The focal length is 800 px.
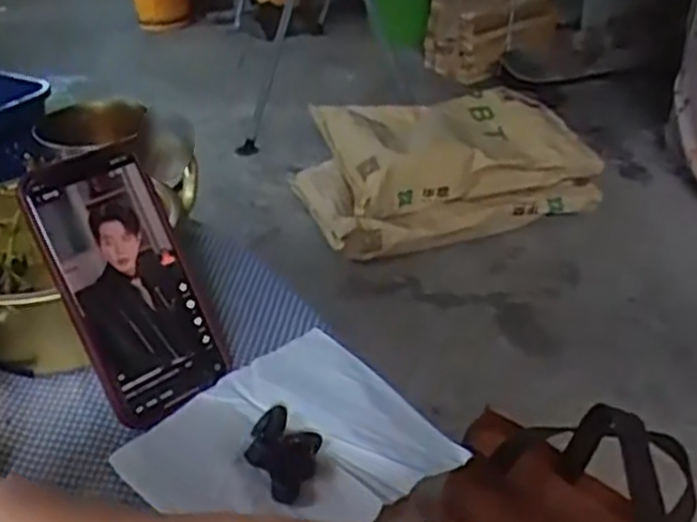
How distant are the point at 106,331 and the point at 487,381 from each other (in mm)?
1351

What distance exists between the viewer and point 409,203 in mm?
2200

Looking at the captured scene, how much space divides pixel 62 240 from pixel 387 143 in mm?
1883

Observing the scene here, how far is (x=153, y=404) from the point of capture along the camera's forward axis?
468 millimetres

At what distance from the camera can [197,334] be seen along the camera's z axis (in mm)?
489

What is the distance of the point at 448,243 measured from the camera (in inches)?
86.72

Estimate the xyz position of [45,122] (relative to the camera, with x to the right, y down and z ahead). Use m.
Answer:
(-0.257, -0.118, 0.666)

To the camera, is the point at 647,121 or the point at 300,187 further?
the point at 647,121

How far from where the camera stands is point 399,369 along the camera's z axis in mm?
1712

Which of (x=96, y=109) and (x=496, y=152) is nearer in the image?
(x=96, y=109)

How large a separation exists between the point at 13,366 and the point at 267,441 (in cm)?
18.3

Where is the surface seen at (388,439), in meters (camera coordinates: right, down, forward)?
(0.022, 0.101, 0.455)

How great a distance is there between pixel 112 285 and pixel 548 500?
480mm

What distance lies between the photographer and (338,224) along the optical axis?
215.3cm

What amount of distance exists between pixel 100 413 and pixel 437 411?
4.230 ft

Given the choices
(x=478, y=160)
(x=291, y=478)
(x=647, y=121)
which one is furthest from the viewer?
(x=647, y=121)

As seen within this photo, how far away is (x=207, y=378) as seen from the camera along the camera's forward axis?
48.6 centimetres

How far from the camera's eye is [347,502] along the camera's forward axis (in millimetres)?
416

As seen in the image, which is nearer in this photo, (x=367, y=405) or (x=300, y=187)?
(x=367, y=405)

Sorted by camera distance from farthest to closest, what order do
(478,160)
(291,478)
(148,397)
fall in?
(478,160), (148,397), (291,478)

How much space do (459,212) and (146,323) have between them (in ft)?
5.86

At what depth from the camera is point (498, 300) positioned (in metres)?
1.93

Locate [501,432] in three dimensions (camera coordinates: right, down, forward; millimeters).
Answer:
(150, 168, 792)
